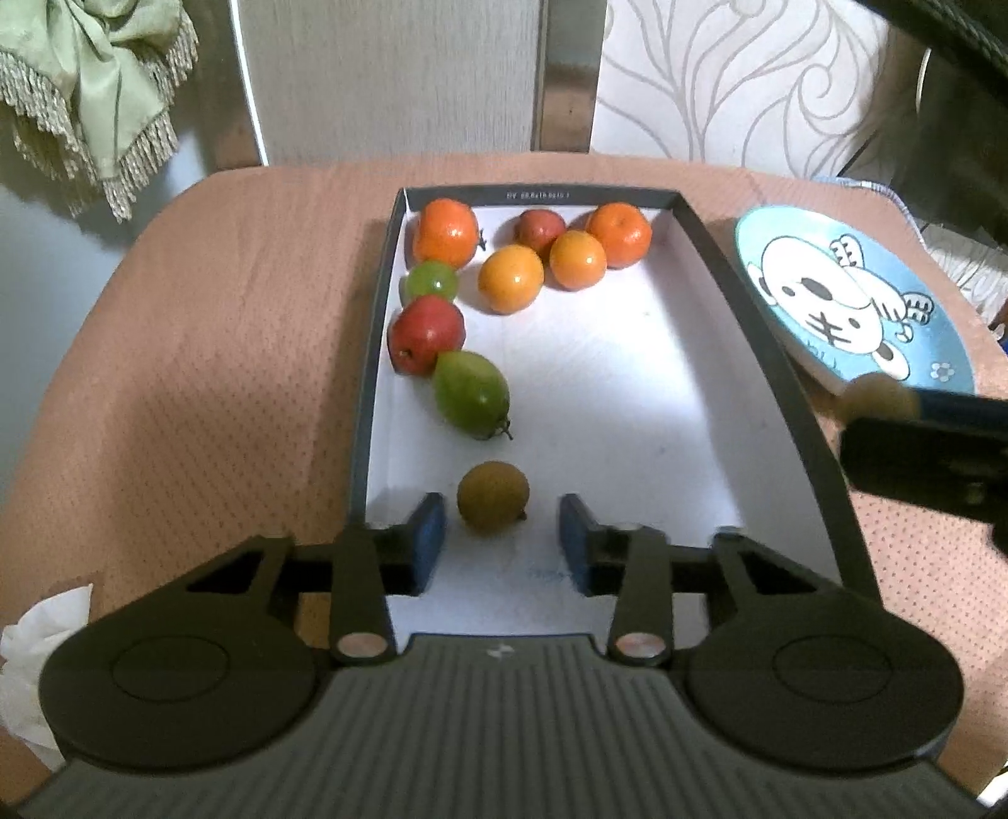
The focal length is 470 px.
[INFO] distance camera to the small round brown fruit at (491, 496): 15.8 centimetres
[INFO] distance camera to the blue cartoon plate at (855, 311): 26.7 centimetres
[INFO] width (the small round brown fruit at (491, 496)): 2.6 centimetres
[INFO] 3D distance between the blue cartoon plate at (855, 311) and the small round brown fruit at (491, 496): 29.6 centimetres
